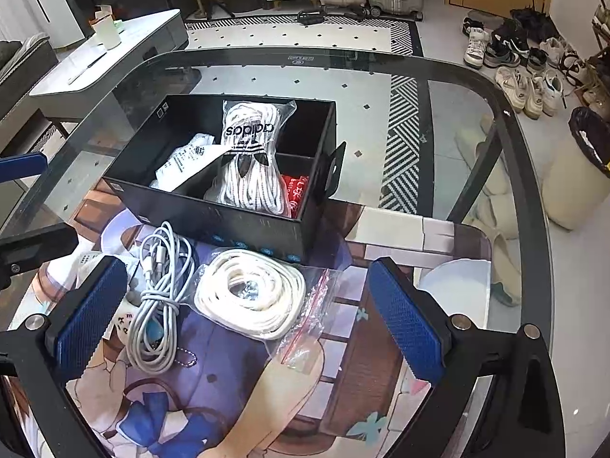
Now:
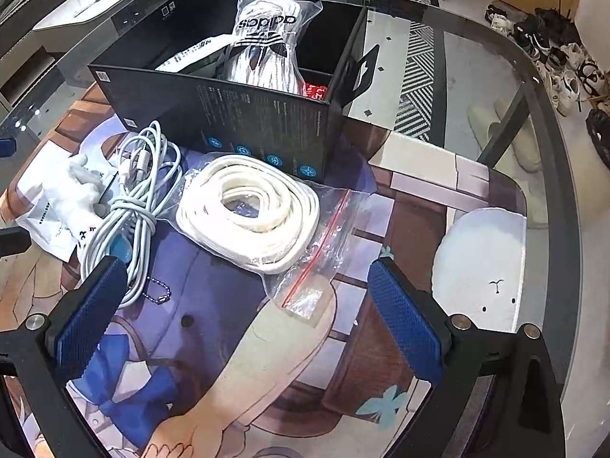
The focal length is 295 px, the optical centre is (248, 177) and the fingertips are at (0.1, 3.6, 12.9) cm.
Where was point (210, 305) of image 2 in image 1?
[228, 366]
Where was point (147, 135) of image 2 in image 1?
[161, 234]
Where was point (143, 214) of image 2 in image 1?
[168, 302]
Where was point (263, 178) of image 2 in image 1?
[259, 267]
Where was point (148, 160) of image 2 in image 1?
[164, 254]
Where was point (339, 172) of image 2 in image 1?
[320, 254]
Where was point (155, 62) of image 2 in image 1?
[158, 160]
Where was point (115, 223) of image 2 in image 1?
[147, 311]
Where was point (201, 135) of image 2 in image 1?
[206, 231]
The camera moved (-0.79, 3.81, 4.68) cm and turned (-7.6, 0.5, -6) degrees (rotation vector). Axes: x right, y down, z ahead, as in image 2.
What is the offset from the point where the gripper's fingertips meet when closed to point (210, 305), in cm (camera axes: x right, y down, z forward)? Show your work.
In image 1: (228, 366)
Lens distortion: too large to triangulate
Depth by eye ≈ 15.4 cm
Right of the camera ≈ -2.1 cm
Down from the camera ≈ 7.2 cm
Offset = (right, down, depth) - fingertips = (-2.1, 7.2, 15.4) - (0.1, 3.6, 12.9) = (-2.2, 3.6, 2.5) cm
Would the fingertips close on that exact spot? no
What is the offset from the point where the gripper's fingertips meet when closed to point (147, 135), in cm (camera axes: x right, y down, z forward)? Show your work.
In image 1: (161, 234)
Lens distortion: too large to triangulate
Depth by eye ≈ 20.4 cm
Right of the camera ≈ -7.4 cm
Down from the camera ≈ -3.1 cm
Offset = (right, down, depth) - fingertips = (-7.4, -3.1, 20.4) - (0.1, 3.6, 12.9) = (-7.5, -6.7, 7.5) cm
Would the fingertips close on that exact spot? no
